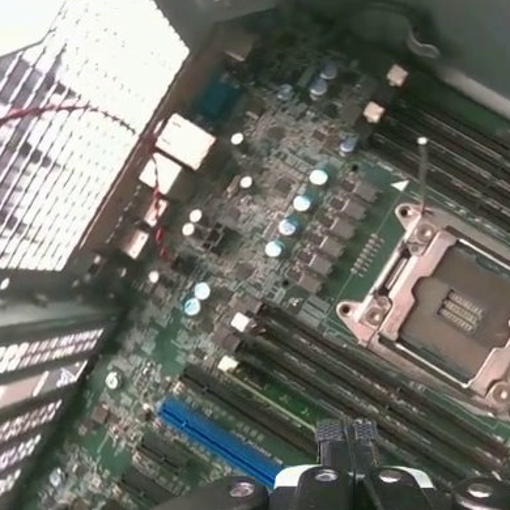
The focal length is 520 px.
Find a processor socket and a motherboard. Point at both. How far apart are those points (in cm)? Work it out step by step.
Processor socket: at (458, 311), depth ~ 24.8 cm
Motherboard: at (386, 256), depth ~ 25.3 cm
Gap across the image ~ 4.3 cm
Depth gap = 25.3 - 24.8 = 0.5 cm
Total distance = sqrt(gap across the image**2 + depth gap**2) = sqrt(4.3**2 + 0.5**2) = 4.3 cm
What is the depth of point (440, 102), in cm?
25.2
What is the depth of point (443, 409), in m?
0.245
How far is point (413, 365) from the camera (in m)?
0.249
